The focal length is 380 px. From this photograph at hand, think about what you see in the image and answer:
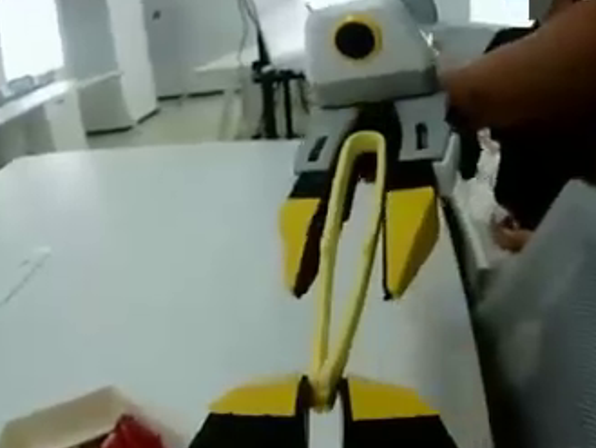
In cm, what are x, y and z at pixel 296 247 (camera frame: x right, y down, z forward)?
(-0.1, 1.0, 16.9)

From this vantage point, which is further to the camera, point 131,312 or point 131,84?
point 131,84

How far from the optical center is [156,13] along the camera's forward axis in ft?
13.513

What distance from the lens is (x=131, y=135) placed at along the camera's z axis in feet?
11.948

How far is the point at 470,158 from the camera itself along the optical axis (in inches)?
8.78

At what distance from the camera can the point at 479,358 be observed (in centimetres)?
30.1

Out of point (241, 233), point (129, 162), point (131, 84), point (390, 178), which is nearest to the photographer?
point (390, 178)

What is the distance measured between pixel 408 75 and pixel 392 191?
0.261 feet

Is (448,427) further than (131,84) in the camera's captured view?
No

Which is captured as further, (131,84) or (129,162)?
(131,84)

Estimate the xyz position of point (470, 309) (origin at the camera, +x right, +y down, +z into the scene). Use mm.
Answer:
(180, 91, 367)

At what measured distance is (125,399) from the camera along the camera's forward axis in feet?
0.847

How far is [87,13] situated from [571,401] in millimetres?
4473

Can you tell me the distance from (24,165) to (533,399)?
1244 mm

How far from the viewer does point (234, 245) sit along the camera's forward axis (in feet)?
1.612

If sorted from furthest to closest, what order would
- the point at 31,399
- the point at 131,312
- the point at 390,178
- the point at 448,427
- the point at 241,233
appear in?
the point at 241,233 → the point at 131,312 → the point at 31,399 → the point at 448,427 → the point at 390,178

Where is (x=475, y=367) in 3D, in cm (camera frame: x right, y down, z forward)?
(15.4, 12.7, 29.3)

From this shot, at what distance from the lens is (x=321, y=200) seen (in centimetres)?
18.2

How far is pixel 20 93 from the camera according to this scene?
130.21 inches

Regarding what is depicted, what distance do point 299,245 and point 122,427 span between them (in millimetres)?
207

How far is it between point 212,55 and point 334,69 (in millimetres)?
4705

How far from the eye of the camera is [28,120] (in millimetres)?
2400

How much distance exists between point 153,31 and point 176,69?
0.628 meters
